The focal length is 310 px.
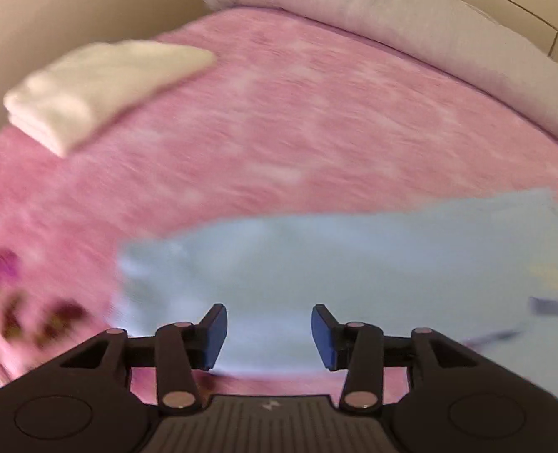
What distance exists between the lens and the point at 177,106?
41.2cm

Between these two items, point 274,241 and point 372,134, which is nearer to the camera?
point 274,241

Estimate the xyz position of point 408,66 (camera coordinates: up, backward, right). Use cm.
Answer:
(33.2, -54.1, 26.9)

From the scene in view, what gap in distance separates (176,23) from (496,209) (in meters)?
1.52

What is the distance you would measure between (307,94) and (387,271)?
12.13 inches

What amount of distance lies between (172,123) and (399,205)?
0.31 m

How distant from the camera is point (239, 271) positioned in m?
0.26

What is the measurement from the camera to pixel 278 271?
0.843ft

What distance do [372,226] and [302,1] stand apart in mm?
671

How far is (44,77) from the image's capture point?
1.180ft

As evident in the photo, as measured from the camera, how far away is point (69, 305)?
227 millimetres

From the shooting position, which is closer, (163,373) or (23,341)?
(163,373)

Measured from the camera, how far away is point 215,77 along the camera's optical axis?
467mm

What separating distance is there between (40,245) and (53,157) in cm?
15.0

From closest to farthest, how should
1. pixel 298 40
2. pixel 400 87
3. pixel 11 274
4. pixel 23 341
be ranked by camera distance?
pixel 23 341 → pixel 11 274 → pixel 400 87 → pixel 298 40

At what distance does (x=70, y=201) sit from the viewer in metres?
0.30

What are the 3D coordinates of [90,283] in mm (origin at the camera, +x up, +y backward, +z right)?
(-51, -242, -172)

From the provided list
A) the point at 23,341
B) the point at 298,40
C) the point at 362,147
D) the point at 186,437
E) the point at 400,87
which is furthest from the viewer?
the point at 298,40

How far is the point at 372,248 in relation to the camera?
0.28m

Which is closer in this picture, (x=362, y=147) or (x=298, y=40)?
(x=362, y=147)

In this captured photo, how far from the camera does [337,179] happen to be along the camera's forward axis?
345 mm

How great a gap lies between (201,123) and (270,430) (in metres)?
0.40

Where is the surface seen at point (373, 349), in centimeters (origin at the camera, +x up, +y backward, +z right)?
(-3.6, -8.4, 2.8)
